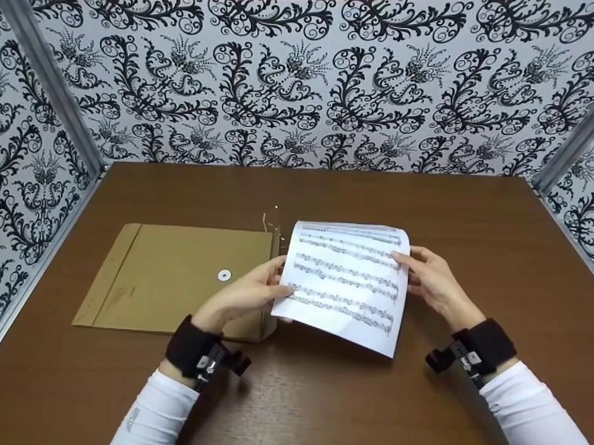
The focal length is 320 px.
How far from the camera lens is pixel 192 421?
18.42 inches

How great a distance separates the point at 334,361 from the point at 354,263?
166 millimetres

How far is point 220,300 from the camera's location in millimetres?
426

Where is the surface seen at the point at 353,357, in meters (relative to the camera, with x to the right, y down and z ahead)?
(0.093, 0.224, 0.545)

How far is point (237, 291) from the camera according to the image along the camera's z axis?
1.422 feet

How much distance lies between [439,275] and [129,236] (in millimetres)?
601

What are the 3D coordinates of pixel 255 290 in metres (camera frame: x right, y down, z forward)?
(-0.058, 0.094, 0.442)

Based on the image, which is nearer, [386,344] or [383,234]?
[386,344]

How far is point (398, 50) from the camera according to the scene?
0.63 meters

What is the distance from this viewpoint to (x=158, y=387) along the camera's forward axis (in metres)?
0.38

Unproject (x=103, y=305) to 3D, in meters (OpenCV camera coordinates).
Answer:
(-0.351, 0.151, 0.567)

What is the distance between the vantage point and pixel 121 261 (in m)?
0.63

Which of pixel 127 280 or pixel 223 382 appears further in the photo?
pixel 127 280

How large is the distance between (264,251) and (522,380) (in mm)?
449

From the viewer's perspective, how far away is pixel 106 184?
792 millimetres

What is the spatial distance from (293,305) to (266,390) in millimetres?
143

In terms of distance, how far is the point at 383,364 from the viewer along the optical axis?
1.763ft

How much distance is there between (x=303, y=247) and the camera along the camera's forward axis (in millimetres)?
539

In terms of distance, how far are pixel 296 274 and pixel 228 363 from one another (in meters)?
0.16

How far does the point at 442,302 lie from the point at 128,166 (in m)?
0.80
